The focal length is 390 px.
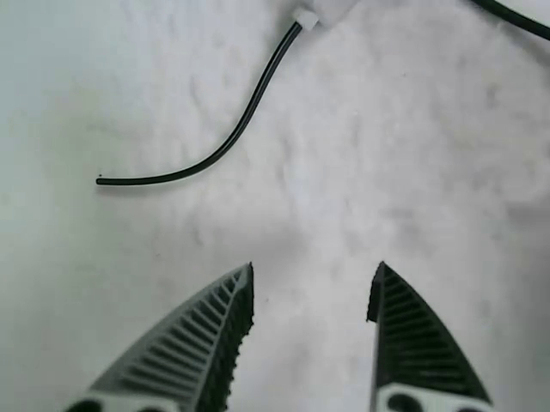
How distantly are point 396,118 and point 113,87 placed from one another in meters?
0.117

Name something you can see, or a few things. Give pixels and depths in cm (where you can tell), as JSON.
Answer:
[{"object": "white table", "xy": [447, 154], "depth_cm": 14.7}, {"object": "thin black cord", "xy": [215, 159]}]

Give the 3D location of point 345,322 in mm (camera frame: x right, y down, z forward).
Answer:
(30, 47, 151)

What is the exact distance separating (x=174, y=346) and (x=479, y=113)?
5.19 inches

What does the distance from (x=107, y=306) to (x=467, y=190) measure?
5.89 inches

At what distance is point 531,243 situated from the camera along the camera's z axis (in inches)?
5.63

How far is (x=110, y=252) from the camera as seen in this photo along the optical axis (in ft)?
0.538

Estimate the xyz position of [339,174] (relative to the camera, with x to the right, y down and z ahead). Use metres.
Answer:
(0.028, -0.010, 0.152)

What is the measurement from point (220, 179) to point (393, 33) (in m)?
0.088

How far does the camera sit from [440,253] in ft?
0.481

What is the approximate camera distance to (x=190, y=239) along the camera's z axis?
0.159 m

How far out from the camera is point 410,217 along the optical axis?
148 mm

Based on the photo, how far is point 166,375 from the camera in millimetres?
82

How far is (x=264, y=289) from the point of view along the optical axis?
15.5 centimetres

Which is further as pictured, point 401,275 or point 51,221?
point 51,221

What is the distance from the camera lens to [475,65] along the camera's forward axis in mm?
146
